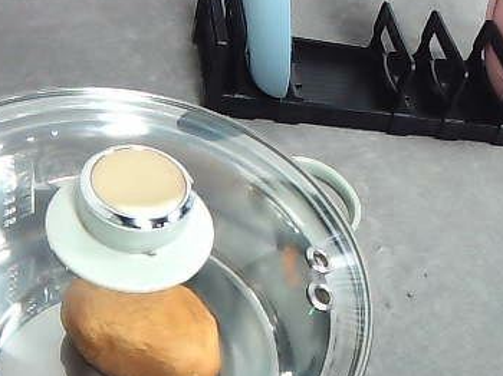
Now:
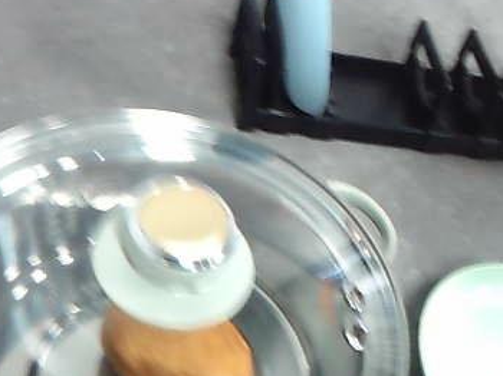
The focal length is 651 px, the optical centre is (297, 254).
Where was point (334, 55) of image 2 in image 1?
[297, 39]
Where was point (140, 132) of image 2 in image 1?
[97, 106]
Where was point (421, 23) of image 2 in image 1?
[383, 5]
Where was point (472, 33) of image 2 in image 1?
[434, 15]
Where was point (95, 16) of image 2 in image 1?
[55, 5]
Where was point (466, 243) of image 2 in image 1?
[434, 221]
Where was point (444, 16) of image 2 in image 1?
[409, 2]
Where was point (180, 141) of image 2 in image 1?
[138, 115]
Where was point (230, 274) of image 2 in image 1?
[188, 233]
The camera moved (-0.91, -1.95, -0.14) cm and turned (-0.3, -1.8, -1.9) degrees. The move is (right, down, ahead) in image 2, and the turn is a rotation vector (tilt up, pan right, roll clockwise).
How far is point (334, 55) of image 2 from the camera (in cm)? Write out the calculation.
In image 1: (297, 39)
Lens distortion: small
With the camera's turn undone = (297, 39) rotated by (0.3, 1.8, 1.9) degrees = (325, 36)
Disparity in y = 36 − 55 = -19 px
Pixels from centre = 36 − 254 = -218 px
Depth = (focal length × move down − pixels from centre × move ahead) / disparity = (651 × (-1.95) − (-218) × (-0.14)) / (-19) = (-1269.45 − 30.52) / (-19) = -1299.97 / (-19) = 68.4 cm
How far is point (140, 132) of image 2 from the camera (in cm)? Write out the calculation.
In image 1: (97, 106)
Lens distortion: small
With the camera's turn undone = (97, 106) rotated by (0.3, 1.8, 1.9) degrees = (124, 98)
Disparity in y = 98 − 132 = -34 px
Pixels from centre = 98 − 254 = -156 px
Depth = (focal length × move down − pixels from centre × move ahead) / disparity = (651 × (-1.95) − (-156) × (-0.14)) / (-34) = (-1269.45 − 21.84) / (-34) = -1291.29 / (-34) = 38.0 cm
